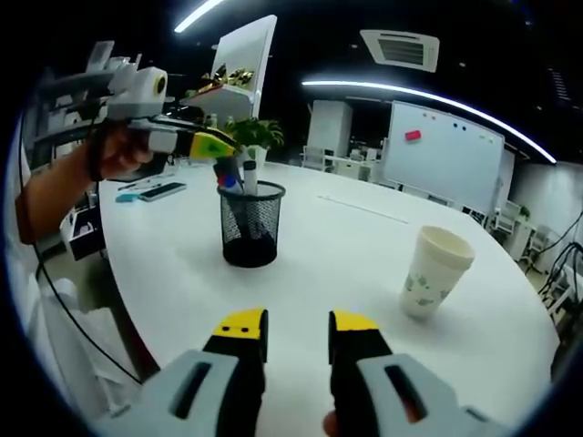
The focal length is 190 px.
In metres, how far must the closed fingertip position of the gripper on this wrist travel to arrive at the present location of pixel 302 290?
0.090

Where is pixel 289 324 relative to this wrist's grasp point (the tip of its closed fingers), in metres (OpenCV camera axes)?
(-0.022, 0.046, 0.036)

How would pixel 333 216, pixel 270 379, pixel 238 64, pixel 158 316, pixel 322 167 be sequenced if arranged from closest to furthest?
1. pixel 270 379
2. pixel 158 316
3. pixel 333 216
4. pixel 238 64
5. pixel 322 167

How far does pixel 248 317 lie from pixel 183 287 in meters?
0.138

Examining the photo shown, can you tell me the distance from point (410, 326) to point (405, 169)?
1.236 metres

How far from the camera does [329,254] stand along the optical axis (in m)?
0.297

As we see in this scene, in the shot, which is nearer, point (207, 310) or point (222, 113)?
point (207, 310)

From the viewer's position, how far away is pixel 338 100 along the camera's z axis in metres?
4.936

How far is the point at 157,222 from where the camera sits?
1.021 feet

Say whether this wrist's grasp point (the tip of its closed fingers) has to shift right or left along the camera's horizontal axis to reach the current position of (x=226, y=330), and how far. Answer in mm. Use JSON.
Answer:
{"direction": "left", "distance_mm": 48}

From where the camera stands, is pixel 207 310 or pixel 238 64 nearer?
pixel 207 310

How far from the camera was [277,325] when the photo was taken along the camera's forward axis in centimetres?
16.1

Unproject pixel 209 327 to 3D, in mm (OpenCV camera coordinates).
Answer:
(-83, 100, 143)

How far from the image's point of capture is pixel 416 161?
1081 millimetres

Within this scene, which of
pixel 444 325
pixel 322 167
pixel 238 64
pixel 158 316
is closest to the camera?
pixel 158 316

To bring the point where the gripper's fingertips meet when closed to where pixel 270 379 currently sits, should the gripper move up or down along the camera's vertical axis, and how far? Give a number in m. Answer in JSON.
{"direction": "down", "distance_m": 0.067}

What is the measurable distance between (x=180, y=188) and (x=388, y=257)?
591mm

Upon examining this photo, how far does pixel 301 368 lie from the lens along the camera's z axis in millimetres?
120

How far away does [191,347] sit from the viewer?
0.117 meters

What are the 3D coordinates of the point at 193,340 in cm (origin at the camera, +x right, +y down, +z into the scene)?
(-9.3, 10.7, 12.3)

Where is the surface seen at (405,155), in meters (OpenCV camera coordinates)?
(0.722, -0.435, 1.115)

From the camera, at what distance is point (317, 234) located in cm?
36.3

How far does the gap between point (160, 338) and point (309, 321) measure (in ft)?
0.479

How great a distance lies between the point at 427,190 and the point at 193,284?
1.364 meters

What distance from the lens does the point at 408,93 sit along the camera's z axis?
11.118 feet

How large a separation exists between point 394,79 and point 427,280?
14.020 feet

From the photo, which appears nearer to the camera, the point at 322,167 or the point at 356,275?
the point at 356,275
